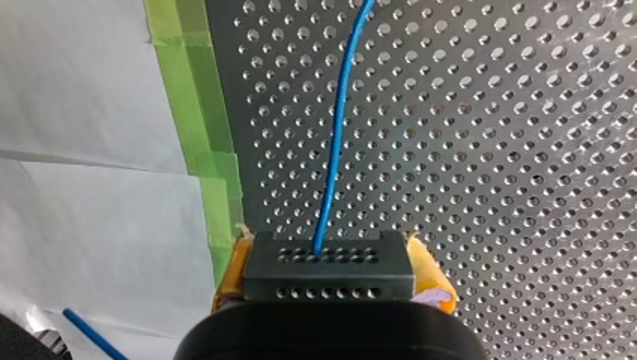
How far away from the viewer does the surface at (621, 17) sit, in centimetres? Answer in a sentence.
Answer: Looking through the camera, the surface at (621, 17) is about 29.6 cm away.
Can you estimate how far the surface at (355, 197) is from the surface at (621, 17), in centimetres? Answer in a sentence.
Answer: Measured point to point, the surface at (621, 17) and the surface at (355, 197) are 23.1 cm apart.
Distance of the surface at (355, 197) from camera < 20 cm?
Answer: No
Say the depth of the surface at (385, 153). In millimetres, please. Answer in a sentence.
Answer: The estimated depth of the surface at (385, 153) from the camera is 380 mm.
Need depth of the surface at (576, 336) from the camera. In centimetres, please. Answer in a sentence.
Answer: The surface at (576, 336) is at a depth of 43.5 cm.
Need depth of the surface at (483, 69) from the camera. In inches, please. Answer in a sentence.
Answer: Measured from the camera, the surface at (483, 69) is 13.1 in away.
